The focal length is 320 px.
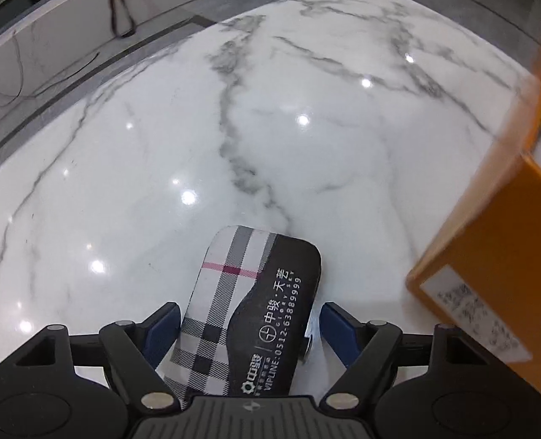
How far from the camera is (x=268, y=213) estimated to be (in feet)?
0.63

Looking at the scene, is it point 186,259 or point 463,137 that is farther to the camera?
point 463,137

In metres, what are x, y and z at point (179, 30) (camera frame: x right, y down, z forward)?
(-0.358, -0.782, 1.086)

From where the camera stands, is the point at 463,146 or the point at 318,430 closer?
the point at 318,430

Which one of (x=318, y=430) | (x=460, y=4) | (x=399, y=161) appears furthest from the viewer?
(x=460, y=4)

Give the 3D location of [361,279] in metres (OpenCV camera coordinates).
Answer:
(0.051, 0.033, 0.169)

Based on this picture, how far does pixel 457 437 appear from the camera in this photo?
43 mm

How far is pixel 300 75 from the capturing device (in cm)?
25.5

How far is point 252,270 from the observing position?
15.2cm

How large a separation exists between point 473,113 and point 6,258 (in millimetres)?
419

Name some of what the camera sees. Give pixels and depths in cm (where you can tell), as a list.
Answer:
- marble counter (165, 143): 22.6 cm
- plaid glasses case (249, 316)

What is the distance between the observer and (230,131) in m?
0.23

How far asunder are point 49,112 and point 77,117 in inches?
38.28

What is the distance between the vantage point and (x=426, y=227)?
0.18 metres

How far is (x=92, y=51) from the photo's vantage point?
1091 millimetres

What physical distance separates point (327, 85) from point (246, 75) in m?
0.07

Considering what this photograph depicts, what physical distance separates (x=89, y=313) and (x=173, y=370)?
7.5 cm

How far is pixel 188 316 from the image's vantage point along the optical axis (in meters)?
0.14
